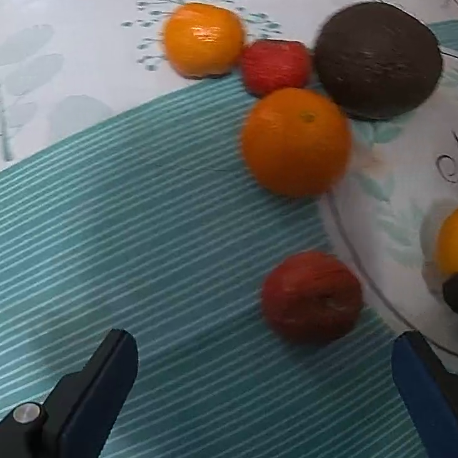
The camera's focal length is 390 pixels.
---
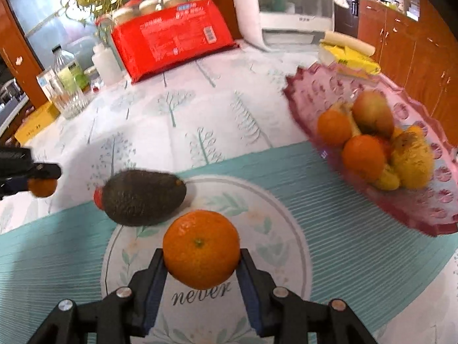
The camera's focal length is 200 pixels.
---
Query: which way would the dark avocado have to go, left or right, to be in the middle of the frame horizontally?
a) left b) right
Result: b
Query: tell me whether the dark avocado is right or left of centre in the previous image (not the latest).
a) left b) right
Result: b
